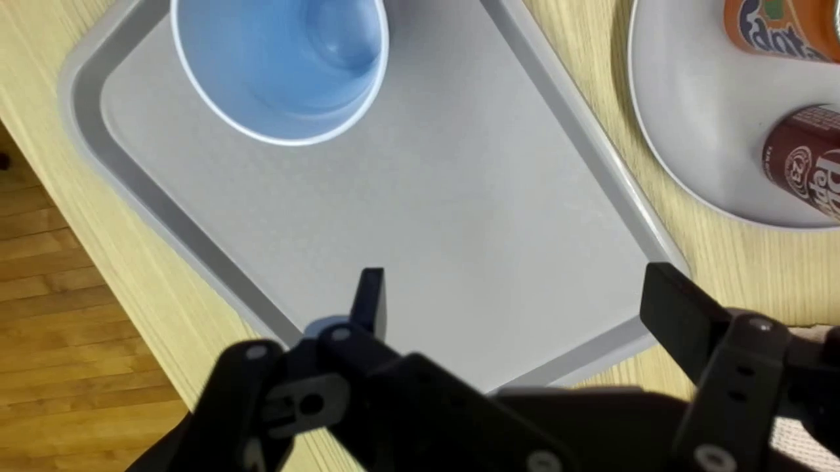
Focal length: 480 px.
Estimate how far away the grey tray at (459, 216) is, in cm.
34.1
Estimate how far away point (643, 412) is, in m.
0.088
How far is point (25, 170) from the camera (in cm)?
118.5
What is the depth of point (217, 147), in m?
0.348
